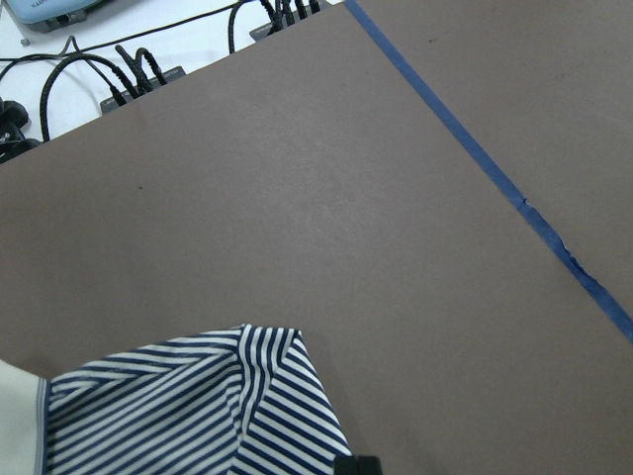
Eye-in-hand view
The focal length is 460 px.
(1) Estimate the distance from the camera to the spot at pixel (539, 225).
Solution: The spot at pixel (539, 225) lies at roughly 29.1 centimetres from the camera.
(2) Give me the range from the camera to the spot at pixel (289, 447).
Solution: From where the picture was taken, the spot at pixel (289, 447) is about 24.1 centimetres away.
(3) What's the distance between the spot at pixel (539, 225) and the spot at pixel (289, 447)?
Solution: The distance of the spot at pixel (539, 225) from the spot at pixel (289, 447) is about 20.2 centimetres.
(4) distance the spot at pixel (104, 366) and the spot at pixel (403, 430)
Solution: The vector from the spot at pixel (104, 366) to the spot at pixel (403, 430) has a length of 17.6 centimetres.
